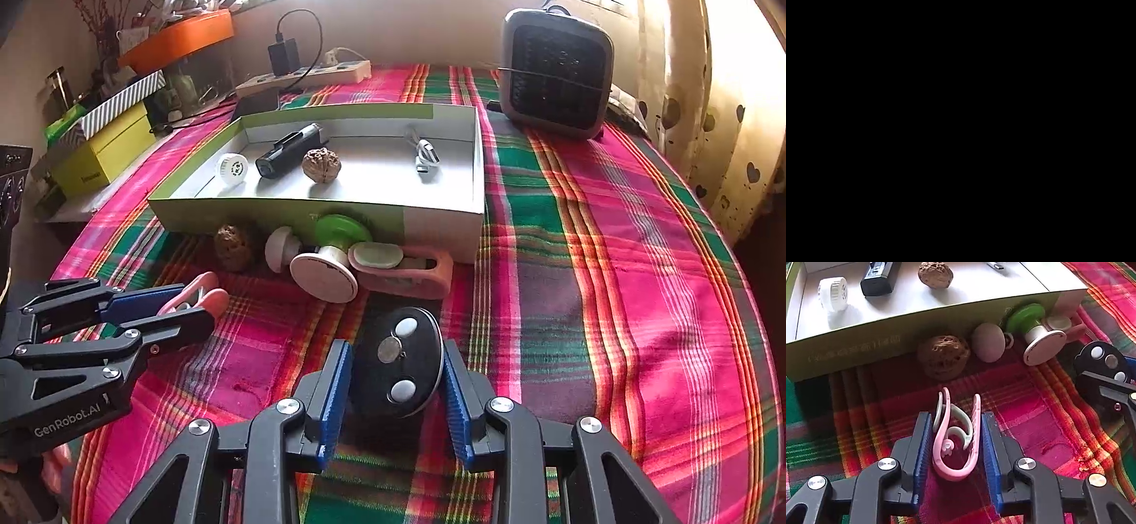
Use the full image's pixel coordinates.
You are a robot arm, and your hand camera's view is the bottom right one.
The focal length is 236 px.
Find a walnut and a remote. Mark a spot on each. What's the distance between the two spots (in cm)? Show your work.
Walnut: pixel (935, 273), depth ~ 18.2 cm
Remote: pixel (1104, 364), depth ~ 14.6 cm
Gap across the image ~ 14.4 cm
Depth gap = 18.2 - 14.6 = 3.6 cm
Distance = sqrt(gap across the image**2 + depth gap**2) = sqrt(14.4**2 + 3.6**2) = 14.8 cm
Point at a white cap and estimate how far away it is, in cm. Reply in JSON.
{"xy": [834, 293], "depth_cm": 15.6}
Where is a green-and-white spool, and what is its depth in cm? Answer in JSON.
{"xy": [1035, 333], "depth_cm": 15.1}
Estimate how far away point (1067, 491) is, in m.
0.064
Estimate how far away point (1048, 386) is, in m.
0.152
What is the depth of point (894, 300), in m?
0.186
